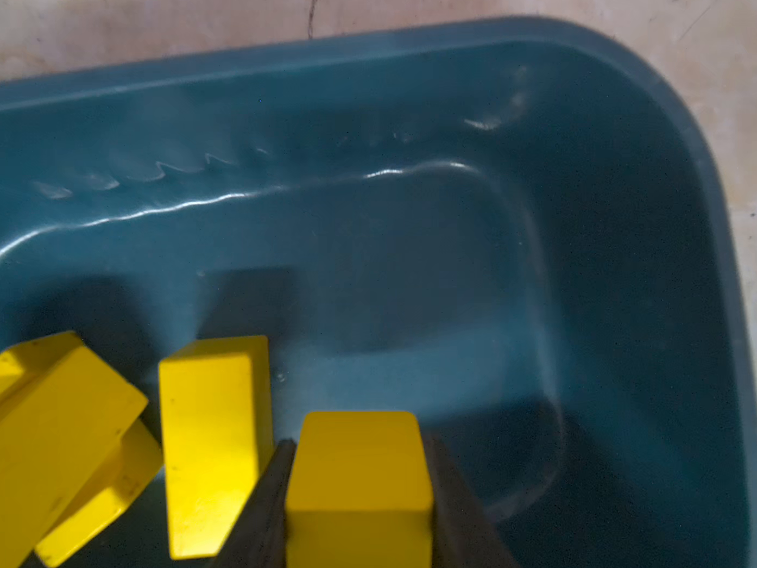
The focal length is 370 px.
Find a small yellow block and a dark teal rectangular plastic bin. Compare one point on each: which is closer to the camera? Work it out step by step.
Small yellow block: pixel (361, 487), depth ≈ 7.1 cm
Dark teal rectangular plastic bin: pixel (441, 204), depth ≈ 14.5 cm
Compare the depths: 7.1 < 14.5
Closer to the camera: small yellow block
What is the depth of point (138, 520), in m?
0.14
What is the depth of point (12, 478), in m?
0.10
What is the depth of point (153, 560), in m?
0.14
